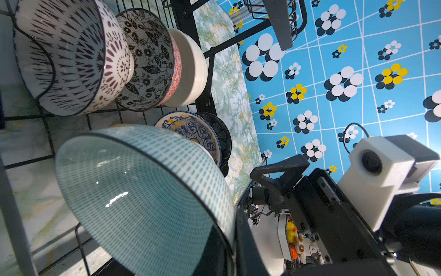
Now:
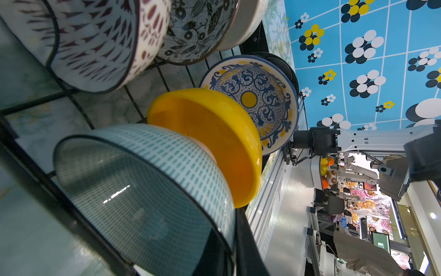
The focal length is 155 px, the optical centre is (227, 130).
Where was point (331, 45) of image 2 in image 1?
[282, 118]
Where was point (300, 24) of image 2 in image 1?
[259, 101]
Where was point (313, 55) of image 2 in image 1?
[270, 124]
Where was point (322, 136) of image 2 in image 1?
[275, 193]
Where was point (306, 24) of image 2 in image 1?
[263, 101]
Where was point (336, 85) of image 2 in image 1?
[290, 149]
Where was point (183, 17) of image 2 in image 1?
[147, 84]
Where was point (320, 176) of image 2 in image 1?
[287, 242]
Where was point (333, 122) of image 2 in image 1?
hidden
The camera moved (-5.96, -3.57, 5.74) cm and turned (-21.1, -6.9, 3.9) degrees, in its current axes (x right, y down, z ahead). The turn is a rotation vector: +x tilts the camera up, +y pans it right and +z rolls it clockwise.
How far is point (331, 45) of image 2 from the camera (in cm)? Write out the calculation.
Match in image 1: (282, 118)
Lens distortion: small, but non-square pixels can throw off triangulation
Depth by eye ~ 63.6 cm
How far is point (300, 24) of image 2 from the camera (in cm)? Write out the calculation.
Match in image 1: (259, 101)
Lens distortion: small, but non-square pixels can throw off triangulation
Depth by eye ~ 65.8 cm
